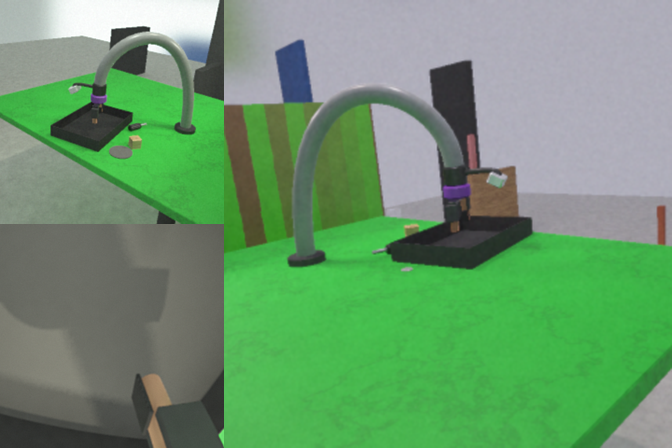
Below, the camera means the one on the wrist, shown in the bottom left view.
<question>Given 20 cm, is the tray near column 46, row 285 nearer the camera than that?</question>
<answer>Yep.</answer>
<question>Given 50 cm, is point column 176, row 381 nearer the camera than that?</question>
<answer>Yep.</answer>
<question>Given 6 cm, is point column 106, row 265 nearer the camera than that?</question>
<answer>Nope.</answer>
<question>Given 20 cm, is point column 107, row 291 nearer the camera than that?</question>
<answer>Yep.</answer>
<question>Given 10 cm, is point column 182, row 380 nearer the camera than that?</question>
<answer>Nope.</answer>
